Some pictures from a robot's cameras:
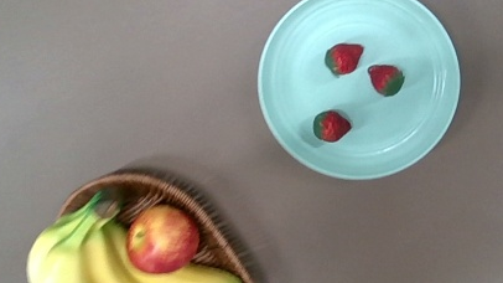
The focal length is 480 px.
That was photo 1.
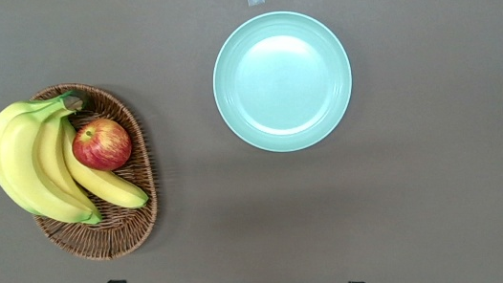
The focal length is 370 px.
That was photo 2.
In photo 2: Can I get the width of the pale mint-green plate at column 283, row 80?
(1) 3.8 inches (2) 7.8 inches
2
